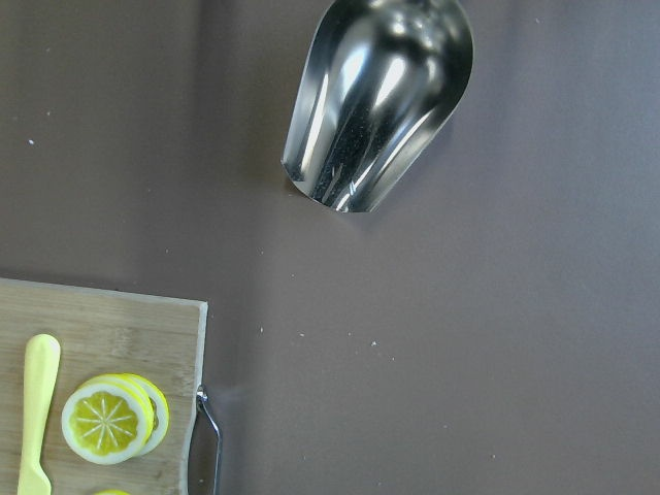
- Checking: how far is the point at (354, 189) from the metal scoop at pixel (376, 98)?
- About 59 mm.
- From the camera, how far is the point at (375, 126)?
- About 307 mm.
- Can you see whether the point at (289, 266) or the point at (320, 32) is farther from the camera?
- The point at (289, 266).
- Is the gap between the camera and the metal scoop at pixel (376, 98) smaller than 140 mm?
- No.
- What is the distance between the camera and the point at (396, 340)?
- About 342 mm.
